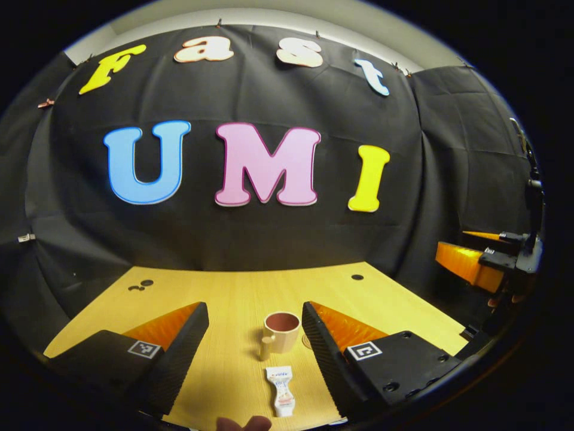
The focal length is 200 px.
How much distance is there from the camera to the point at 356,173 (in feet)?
2.311

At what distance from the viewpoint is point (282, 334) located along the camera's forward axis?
317mm

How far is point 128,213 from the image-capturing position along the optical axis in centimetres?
51.0

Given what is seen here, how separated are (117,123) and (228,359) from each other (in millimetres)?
885

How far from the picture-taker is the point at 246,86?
19.92 inches

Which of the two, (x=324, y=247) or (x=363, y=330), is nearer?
(x=363, y=330)

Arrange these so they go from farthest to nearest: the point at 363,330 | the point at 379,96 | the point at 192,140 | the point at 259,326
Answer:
the point at 379,96, the point at 192,140, the point at 259,326, the point at 363,330

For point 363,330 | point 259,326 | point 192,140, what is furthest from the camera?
point 192,140

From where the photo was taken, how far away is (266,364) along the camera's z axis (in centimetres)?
29.5

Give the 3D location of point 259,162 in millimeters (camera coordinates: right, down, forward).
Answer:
(-87, -198, 604)

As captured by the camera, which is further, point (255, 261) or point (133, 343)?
point (255, 261)

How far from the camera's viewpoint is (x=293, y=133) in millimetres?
608

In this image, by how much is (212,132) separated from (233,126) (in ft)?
0.236

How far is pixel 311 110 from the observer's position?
0.598 m

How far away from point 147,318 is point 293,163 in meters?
0.723

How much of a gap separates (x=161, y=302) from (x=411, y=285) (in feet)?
3.680

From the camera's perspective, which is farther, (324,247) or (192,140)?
(324,247)

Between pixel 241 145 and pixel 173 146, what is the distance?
228mm

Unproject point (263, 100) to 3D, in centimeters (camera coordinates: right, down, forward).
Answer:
(-6.0, -44.4, 53.9)

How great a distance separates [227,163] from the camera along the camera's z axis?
0.575 metres

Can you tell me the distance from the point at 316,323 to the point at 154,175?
638 mm

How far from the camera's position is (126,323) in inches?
11.69

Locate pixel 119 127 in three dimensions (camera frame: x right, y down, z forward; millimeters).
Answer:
(-565, -365, 405)
